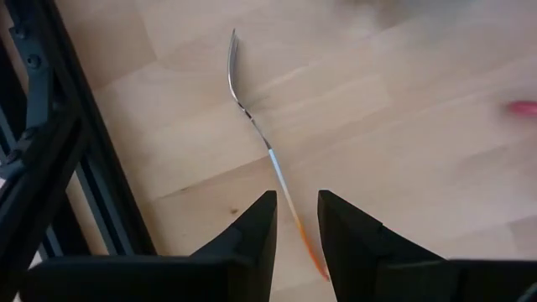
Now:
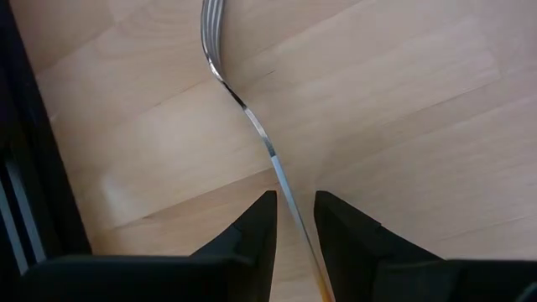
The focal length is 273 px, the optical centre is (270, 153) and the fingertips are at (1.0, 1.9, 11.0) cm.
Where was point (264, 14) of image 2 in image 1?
[263, 61]
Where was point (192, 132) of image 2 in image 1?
[215, 133]
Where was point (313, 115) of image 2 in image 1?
[293, 124]
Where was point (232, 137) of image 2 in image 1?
[241, 137]
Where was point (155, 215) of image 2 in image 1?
[188, 187]
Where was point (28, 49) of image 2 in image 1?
[87, 72]
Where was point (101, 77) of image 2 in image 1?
[147, 95]
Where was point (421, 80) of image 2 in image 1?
[352, 106]
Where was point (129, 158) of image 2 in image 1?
[169, 149]
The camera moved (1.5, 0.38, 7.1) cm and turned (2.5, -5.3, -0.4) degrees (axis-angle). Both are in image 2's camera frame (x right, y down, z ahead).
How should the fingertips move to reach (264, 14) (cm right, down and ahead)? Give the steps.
Match in image 1: (263, 61)
Lens distortion: small
With the camera's turn undone = (263, 61) rotated by (-2.5, 5.3, 0.4) degrees = (289, 74)
Parallax in y = 74 - 14 = 60 px
Pixels from centre = 74 - 153 = -79 px
Depth = (focal length · move down - pixels from centre · move ahead) / parallax = (273 · 0.38 - (-79) · 7.1) / 60 = (103.74 - (-560.9)) / 60 = 664.64 / 60 = 11.1 cm
Right of the camera = (x - centre x) · depth / focal length = (264 - 270) · 11.1 / 273 = -0.2 cm
Down from the camera = (y - centre y) · depth / focal length = (14 - 153) · 11.1 / 273 = -5.7 cm
From the fingertips = (right, down, depth) - fingertips = (-0.2, -5.7, 11.1) - (1.0, 1.9, 11.0) = (-1.2, -7.6, 0.1) cm
Between the fingers? no
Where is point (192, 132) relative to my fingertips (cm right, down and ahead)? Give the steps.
Match in image 1: (215, 133)
Lens distortion: small
With the camera's turn undone = (215, 133) rotated by (-2.5, 5.3, 0.4) degrees = (241, 145)
Parallax in x = 241 - 192 = 49 px
Pixels from centre = 241 - 270 = -29 px
Depth = (focal length · move right - pixels from centre · move ahead) / parallax = (273 · 1.5 - (-29) · 7.1) / 49 = (409.5 - (-205.9)) / 49 = 615.4 / 49 = 12.6 cm
Right of the camera = (x - centre x) · depth / focal length = (192 - 270) · 12.6 / 273 = -3.6 cm
Down from the camera = (y - centre y) · depth / focal length = (132 - 153) · 12.6 / 273 = -1.0 cm
From the fingertips = (right, down, depth) - fingertips = (-3.6, -1.0, 12.6) - (1.0, 1.9, 11.0) = (-4.6, -2.9, 1.6) cm
Between the fingers? no
